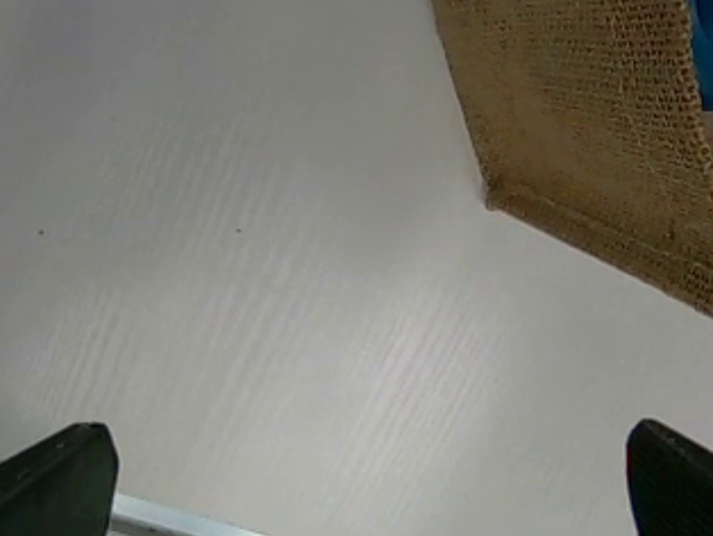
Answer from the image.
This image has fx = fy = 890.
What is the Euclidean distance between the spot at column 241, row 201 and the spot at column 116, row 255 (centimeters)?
5.0
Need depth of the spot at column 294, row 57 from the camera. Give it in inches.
12.7
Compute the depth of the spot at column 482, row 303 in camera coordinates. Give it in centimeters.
36.2
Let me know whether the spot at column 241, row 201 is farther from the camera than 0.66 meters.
no
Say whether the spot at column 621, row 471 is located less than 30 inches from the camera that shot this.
yes
